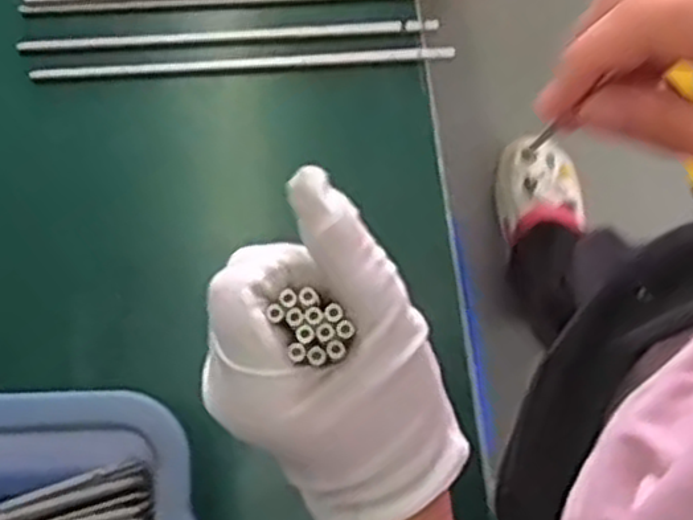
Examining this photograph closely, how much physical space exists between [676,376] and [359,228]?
7.50 inches

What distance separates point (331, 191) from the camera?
290mm

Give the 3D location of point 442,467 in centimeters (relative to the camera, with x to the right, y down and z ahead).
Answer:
(3.2, 6.9, 32.6)

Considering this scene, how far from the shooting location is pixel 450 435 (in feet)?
1.074

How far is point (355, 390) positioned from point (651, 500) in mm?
155

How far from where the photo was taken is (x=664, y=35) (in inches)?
10.52

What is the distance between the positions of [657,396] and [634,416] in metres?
0.014

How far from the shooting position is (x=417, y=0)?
565mm

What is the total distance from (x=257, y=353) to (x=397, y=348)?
44mm

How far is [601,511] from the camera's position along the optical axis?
15.81 inches

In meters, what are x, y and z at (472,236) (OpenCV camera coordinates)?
(0.156, -0.031, 1.180)

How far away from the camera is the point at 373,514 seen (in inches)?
12.52

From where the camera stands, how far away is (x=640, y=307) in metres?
0.462

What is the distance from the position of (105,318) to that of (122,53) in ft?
0.518

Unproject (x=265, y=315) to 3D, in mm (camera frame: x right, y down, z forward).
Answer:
(-25, 16, 288)

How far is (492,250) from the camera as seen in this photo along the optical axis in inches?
45.89

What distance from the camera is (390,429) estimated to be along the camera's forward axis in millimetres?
306
